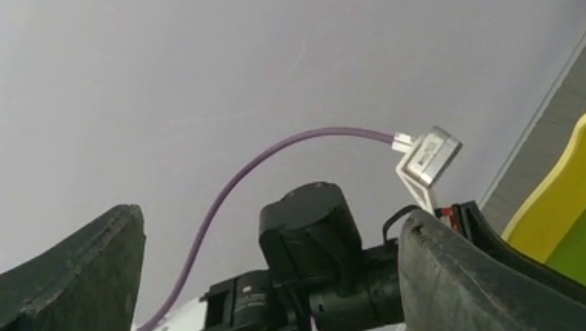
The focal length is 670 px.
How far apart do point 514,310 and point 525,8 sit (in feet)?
3.012

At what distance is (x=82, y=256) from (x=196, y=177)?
0.800 m

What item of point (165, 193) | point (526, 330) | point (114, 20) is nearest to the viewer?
point (526, 330)

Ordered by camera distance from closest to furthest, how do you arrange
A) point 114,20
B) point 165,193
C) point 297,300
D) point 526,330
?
1. point 526,330
2. point 297,300
3. point 114,20
4. point 165,193

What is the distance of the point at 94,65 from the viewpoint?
2.751 feet

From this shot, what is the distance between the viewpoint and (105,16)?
32.49 inches

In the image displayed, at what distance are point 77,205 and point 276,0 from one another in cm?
37.6

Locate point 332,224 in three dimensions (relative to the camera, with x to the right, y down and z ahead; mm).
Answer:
(28, 41, 472)

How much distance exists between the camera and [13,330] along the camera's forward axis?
7.9 centimetres

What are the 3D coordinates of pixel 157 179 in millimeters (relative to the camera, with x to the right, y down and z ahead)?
(-182, 18, 892)

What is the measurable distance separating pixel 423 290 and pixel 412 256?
0.038ft

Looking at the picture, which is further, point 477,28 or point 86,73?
point 477,28

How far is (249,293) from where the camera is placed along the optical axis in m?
0.537

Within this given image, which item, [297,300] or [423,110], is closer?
[297,300]

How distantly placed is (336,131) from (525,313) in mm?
836

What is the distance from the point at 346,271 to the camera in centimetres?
49.1

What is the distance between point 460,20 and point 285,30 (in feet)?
0.803

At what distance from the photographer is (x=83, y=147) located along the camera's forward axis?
863 millimetres

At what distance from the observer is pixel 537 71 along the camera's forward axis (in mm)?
953

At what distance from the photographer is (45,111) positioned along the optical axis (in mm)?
842

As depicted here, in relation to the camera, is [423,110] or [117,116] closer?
[117,116]

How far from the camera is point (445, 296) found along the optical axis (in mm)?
107

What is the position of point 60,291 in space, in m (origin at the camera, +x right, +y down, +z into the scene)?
(-0.033, 0.018, 0.094)
